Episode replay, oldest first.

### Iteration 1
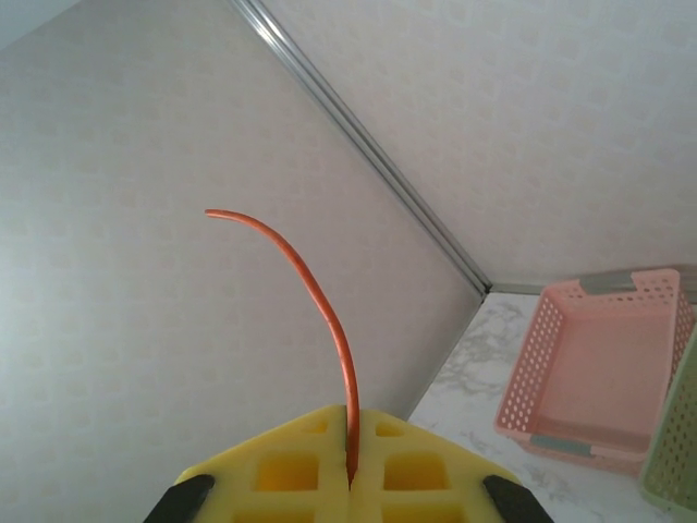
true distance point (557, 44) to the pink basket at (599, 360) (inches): 18.7
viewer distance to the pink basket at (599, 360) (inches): 26.8
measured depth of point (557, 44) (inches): 19.5

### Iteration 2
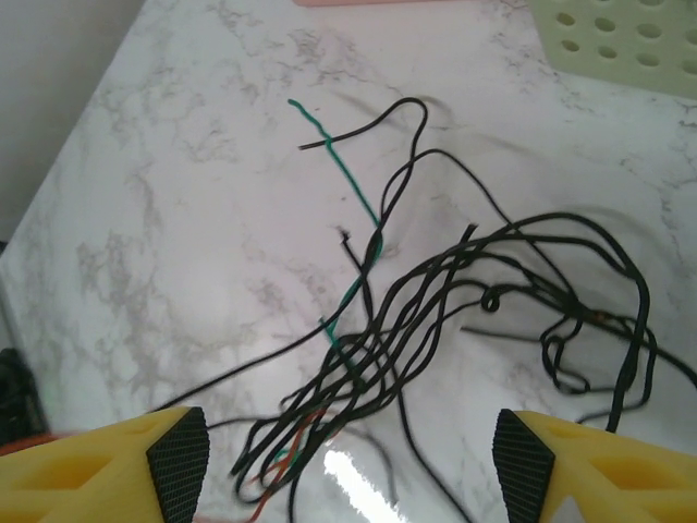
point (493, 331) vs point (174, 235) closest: point (493, 331)
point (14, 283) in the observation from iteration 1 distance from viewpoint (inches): 24.4
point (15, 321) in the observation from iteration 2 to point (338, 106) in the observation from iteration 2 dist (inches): 16.4
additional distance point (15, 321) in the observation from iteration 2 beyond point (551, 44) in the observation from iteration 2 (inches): 10.6
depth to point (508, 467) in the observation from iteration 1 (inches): 26.2
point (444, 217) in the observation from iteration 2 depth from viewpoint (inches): 8.3
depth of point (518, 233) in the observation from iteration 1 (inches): 32.9
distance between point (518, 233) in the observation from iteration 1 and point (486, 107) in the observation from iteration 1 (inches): 11.5
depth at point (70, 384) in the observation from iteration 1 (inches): 25.7
